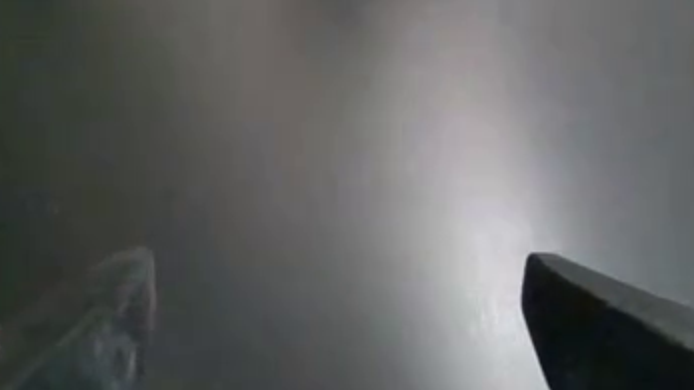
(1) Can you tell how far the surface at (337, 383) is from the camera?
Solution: About 28.2 centimetres.
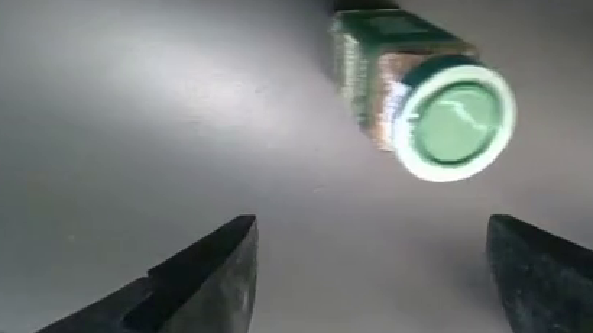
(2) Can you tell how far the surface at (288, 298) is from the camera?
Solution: About 32.2 centimetres.
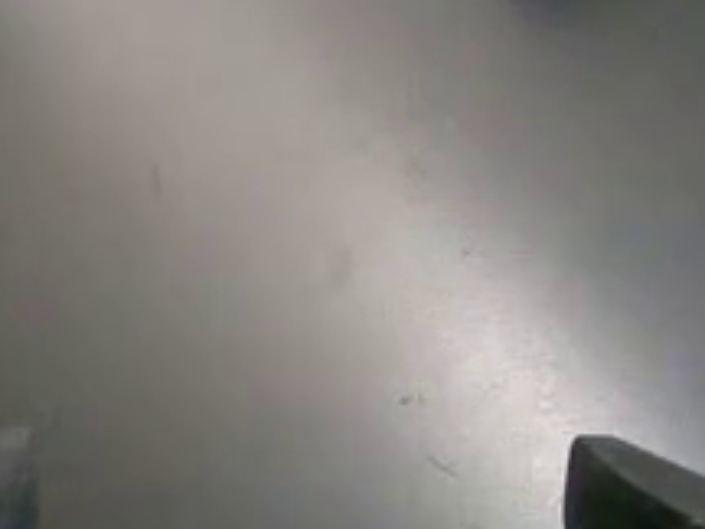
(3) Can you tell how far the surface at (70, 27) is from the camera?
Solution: About 31.4 centimetres.
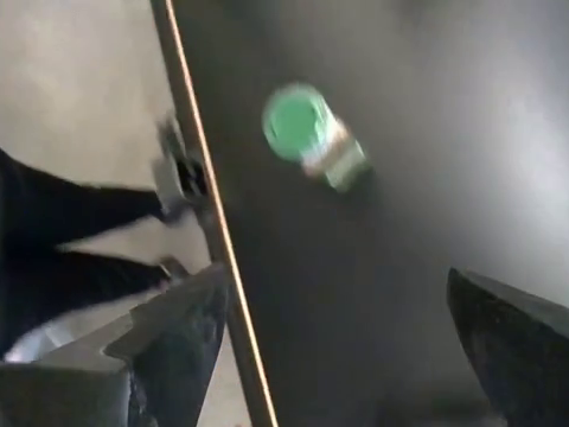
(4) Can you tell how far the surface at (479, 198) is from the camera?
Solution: About 29.1 centimetres.
